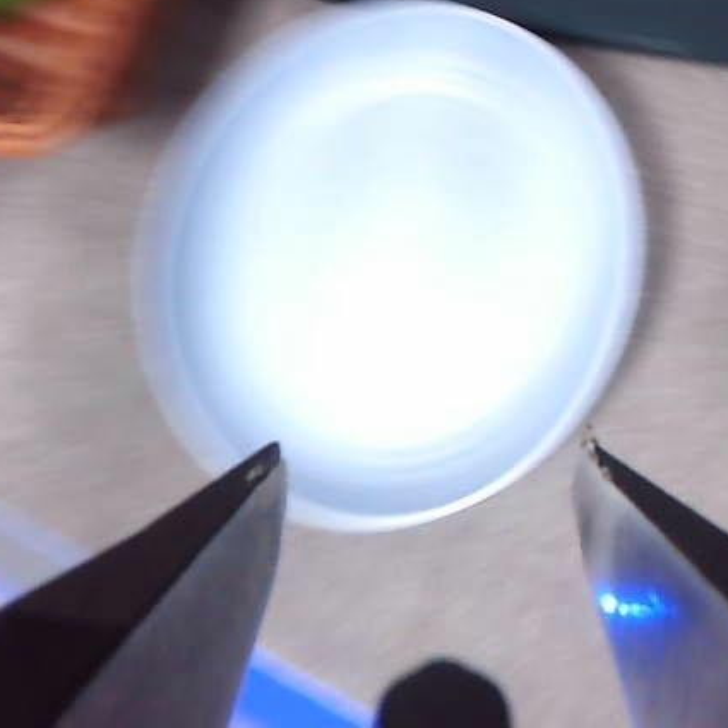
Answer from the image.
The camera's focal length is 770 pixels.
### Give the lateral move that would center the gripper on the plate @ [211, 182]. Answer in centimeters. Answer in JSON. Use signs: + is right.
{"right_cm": -10}

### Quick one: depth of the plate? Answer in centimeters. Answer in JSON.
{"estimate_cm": 35}

